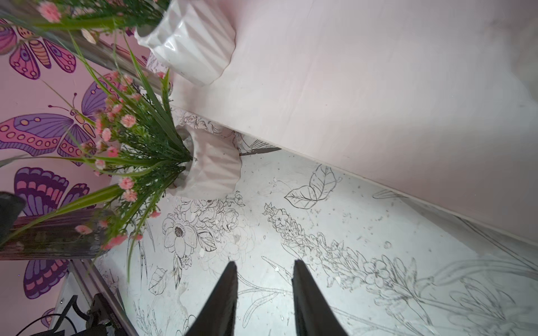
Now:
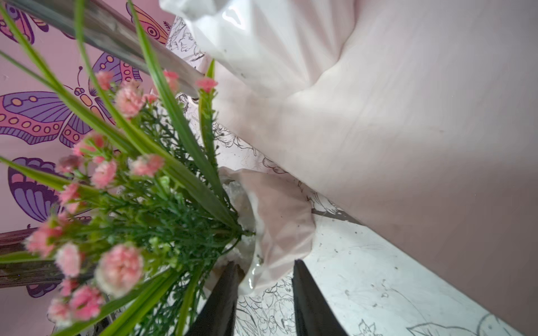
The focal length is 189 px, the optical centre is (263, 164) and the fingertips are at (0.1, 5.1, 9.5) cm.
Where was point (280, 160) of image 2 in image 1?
[208, 116]
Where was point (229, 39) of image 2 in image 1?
[170, 55]
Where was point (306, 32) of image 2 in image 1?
[203, 49]
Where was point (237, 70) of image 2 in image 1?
[178, 70]
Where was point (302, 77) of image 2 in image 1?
[212, 71]
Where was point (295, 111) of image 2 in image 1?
[215, 90]
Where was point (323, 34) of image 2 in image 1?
[213, 50]
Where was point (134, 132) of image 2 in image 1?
[128, 96]
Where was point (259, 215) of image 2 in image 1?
[195, 141]
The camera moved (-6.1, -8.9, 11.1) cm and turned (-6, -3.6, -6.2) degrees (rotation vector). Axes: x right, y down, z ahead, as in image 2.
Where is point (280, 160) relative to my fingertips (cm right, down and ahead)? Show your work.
Match in image 1: (208, 116)
Lens distortion: small, but non-square pixels can throw off triangulation
Estimated depth: about 13.1 cm
Right of the camera = (x - centre x) * depth / focal length = (280 - 263) * 13.1 / 189 = 1.2 cm
Down from the camera = (y - centre y) * depth / focal length = (160 - 164) * 13.1 / 189 = -0.3 cm
From the fingertips = (right, down, depth) - fingertips = (1.2, -0.3, 13.1) - (0.1, 5.1, 9.5) = (1.1, -5.4, 3.6) cm
Is that point where the fingertips would close? no
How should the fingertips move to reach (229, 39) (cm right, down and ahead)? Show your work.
Match in image 1: (170, 55)
Lens distortion: small
With the camera's turn undone = (170, 55) rotated by (6, 3.6, 6.2) degrees = (192, 21)
Disparity in x = 192 - 229 = -37 px
Pixels from centre = 192 - 263 = -71 px
Depth = (focal length * move right - pixels from centre * move ahead) / disparity = (189 * (-6.1) - (-71) * 11.1) / (-37) = (-1152.9 - (-788.1)) / (-37) = -364.8 / (-37) = 9.9 cm
Right of the camera: about -1.7 cm
Down from the camera: about -6.2 cm
From the fingertips = (right, down, depth) - fingertips = (-1.7, -6.2, 9.9) - (0.1, 5.1, 9.5) = (-1.8, -11.3, 0.4) cm
Is that point where the fingertips would close? no
